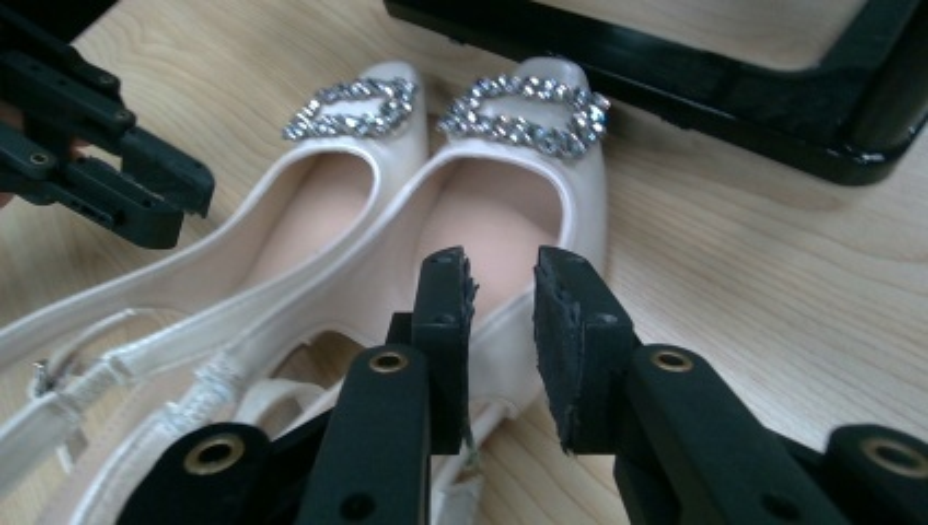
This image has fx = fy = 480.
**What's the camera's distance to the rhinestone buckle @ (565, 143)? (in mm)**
160 millimeters

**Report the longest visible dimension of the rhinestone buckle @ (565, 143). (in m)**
0.056 meters

